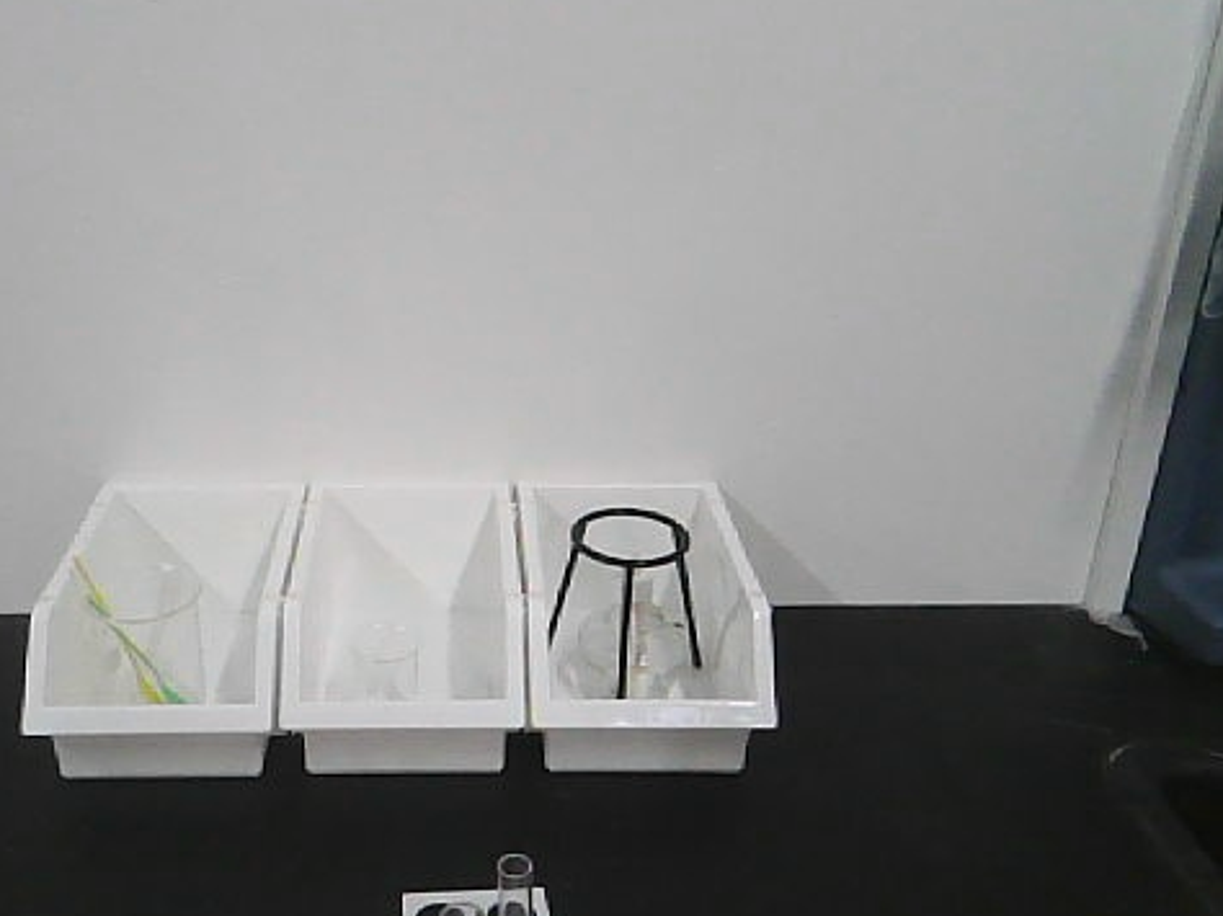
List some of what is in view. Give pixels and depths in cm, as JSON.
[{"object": "yellow green stirring rod", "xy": [153, 677], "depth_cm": 90.6}, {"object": "clear flask in right bin", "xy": [628, 646], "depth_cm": 89.6}, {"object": "black wire tripod stand", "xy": [630, 535], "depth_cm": 98.3}, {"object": "blue grey pegboard drying rack", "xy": [1216, 576], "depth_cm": 97.5}]
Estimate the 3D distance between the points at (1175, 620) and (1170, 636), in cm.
2.2
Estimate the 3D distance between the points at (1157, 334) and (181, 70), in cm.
71.9
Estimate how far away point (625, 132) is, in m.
0.88
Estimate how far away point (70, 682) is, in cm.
83.1
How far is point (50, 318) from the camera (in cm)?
92.2
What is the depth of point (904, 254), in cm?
91.5
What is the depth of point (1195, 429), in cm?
93.0
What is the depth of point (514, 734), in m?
0.80
